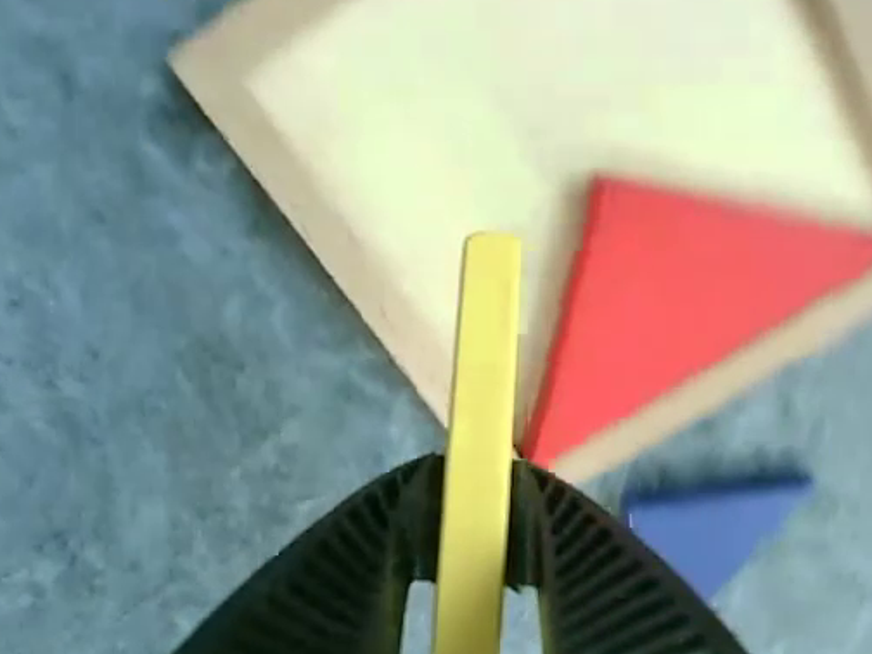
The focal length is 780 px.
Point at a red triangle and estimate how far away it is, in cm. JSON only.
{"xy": [689, 293], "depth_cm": 17.0}
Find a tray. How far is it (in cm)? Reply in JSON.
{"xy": [343, 248], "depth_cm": 16.4}
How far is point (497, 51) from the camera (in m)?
0.158
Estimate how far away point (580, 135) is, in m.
0.164
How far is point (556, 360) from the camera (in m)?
0.173
